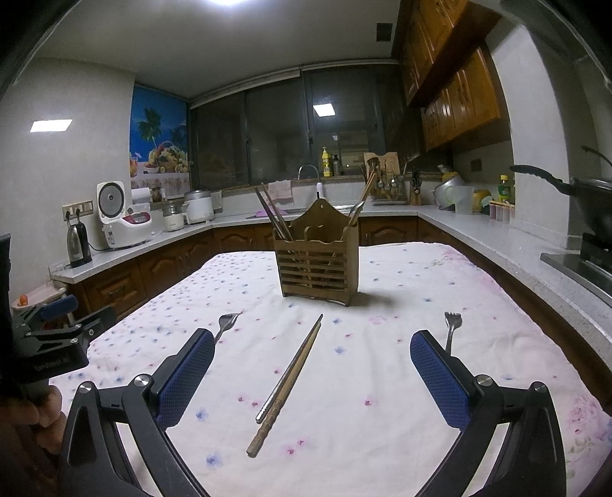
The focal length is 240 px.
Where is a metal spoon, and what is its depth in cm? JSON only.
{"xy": [453, 318], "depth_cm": 31.2}
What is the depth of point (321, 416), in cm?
19.1
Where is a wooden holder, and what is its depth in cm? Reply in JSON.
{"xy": [319, 264], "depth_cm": 41.1}
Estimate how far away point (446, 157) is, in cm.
170.1
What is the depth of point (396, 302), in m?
0.39
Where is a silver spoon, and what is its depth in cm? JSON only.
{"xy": [226, 321], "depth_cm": 37.1}
